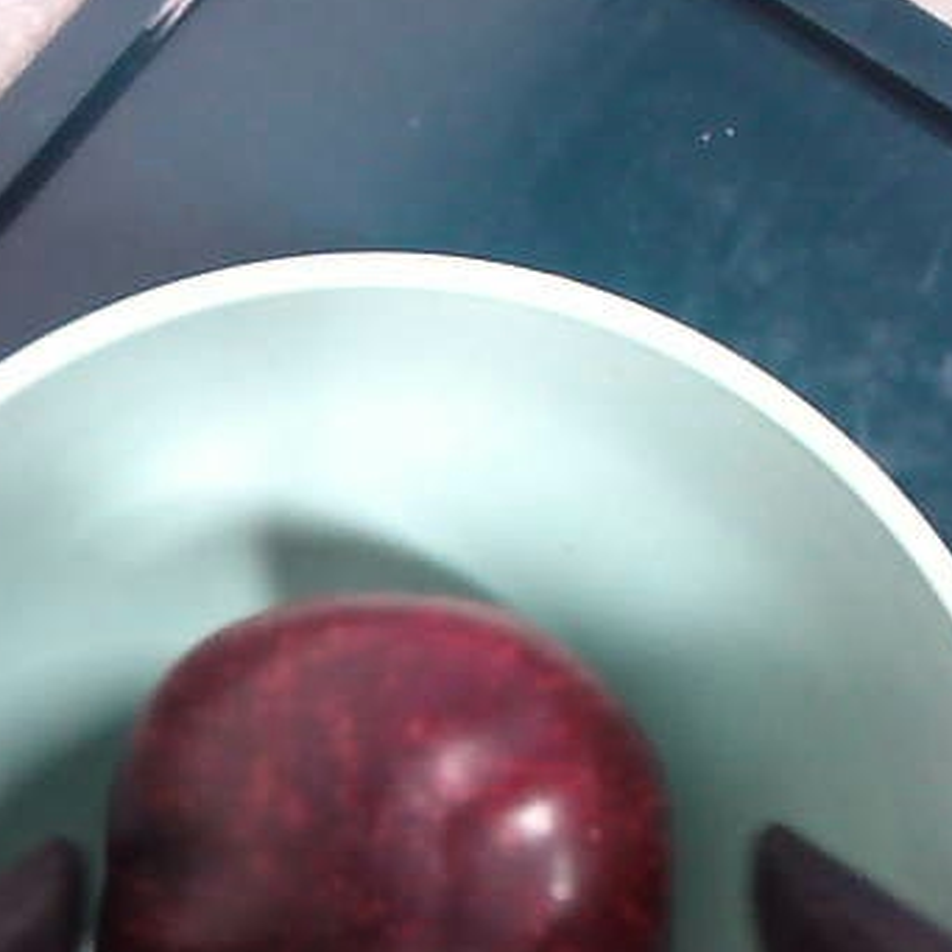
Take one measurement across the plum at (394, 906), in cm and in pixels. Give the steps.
True size ≈ 5.1 cm
Edge pixels: (104, 876), (665, 935)
Size in pixels = √((665 − 104)² + (935 − 876)²) = 564 px
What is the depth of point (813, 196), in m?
0.19
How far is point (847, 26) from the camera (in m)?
0.19
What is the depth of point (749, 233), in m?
0.18
